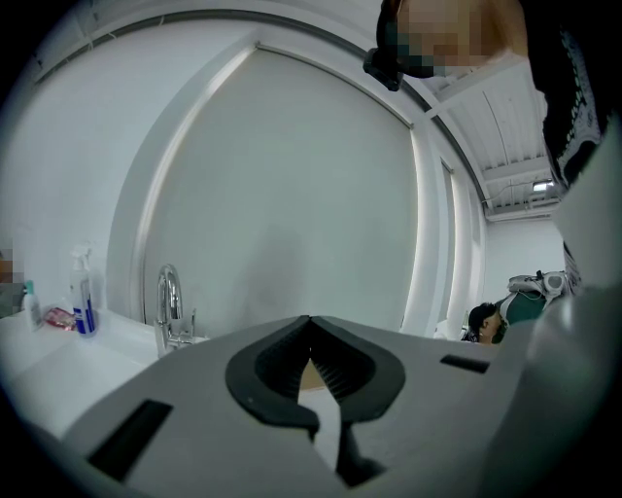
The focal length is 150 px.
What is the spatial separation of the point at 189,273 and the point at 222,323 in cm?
23.6

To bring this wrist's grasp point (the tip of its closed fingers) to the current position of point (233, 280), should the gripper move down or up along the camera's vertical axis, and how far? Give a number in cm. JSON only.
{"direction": "down", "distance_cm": 7.4}

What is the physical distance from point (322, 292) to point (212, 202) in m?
0.61

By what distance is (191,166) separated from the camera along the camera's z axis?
0.45 m

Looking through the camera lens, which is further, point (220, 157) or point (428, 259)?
point (428, 259)

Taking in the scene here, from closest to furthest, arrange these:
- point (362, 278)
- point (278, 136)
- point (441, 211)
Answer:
point (278, 136) < point (362, 278) < point (441, 211)

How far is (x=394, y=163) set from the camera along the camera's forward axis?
912 mm

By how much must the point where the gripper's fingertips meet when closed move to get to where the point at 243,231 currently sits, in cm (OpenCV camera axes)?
(-27.7, -12.0, 43.4)

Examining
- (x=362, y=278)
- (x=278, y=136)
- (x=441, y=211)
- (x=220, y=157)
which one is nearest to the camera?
(x=220, y=157)

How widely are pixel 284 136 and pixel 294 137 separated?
54 mm

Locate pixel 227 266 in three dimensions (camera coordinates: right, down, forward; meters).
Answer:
(-0.325, 0.074, 0.520)

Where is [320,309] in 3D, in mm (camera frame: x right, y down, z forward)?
(40, 297, 673)

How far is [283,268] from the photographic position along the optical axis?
0.61 metres

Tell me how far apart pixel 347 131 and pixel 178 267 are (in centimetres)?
111.7

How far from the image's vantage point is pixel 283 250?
0.61 meters

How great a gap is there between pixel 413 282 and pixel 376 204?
2.174ft

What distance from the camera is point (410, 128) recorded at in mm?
1062

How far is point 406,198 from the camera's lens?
956 millimetres

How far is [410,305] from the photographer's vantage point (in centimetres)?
94.5

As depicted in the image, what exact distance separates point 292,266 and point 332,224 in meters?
0.28

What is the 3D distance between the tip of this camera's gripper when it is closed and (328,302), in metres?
0.62

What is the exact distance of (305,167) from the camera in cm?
64.7

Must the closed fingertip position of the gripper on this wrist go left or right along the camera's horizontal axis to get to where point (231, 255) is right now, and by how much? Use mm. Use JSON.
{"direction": "left", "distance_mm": 318}

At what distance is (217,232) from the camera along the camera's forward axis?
1.654 ft

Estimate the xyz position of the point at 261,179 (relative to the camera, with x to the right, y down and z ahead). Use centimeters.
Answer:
(-21.1, -29.0, 56.9)

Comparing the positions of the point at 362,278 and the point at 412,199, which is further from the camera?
the point at 412,199

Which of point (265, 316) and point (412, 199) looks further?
point (412, 199)
